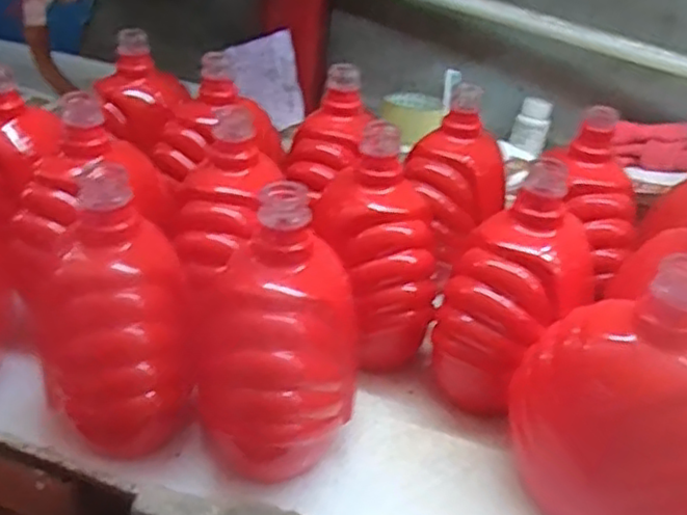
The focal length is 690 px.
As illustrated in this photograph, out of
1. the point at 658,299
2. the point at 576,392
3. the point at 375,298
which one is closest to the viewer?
the point at 658,299

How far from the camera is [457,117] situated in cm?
54.2

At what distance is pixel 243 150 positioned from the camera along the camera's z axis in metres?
0.471

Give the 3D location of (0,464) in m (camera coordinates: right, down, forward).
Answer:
(-0.216, 0.130, 0.436)

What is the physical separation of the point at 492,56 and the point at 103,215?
604 mm

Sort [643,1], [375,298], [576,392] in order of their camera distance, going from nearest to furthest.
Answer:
[576,392]
[375,298]
[643,1]

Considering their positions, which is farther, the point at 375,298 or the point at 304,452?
the point at 375,298

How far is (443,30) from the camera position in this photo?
2.740 feet

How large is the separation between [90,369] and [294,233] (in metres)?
0.136

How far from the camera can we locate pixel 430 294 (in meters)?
0.472

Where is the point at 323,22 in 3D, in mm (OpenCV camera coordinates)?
(-23, -273, 804)

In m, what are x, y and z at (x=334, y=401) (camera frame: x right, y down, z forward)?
(-0.005, 0.084, 0.403)

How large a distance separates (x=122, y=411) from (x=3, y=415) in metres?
0.113

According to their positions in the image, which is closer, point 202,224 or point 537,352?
point 537,352

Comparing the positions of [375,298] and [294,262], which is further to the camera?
[375,298]

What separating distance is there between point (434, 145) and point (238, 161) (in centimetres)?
16.7

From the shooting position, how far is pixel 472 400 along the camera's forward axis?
0.460m

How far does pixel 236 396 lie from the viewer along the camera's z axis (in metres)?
0.377

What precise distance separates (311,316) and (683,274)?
18.9 cm

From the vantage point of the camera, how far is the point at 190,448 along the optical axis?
434 mm

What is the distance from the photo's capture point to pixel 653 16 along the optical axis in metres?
0.756

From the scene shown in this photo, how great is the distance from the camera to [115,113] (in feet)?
1.984

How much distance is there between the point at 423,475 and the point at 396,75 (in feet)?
1.959
